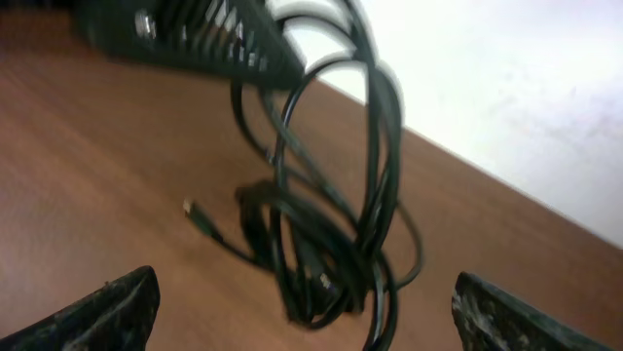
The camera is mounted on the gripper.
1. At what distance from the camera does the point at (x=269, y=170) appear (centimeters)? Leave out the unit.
52.3
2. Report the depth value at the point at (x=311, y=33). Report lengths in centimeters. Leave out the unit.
65.3
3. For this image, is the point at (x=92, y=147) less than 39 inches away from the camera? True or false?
true
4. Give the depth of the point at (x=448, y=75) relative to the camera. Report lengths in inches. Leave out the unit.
22.0
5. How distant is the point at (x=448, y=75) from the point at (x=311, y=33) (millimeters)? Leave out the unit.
284
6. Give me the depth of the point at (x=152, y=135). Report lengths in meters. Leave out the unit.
0.519
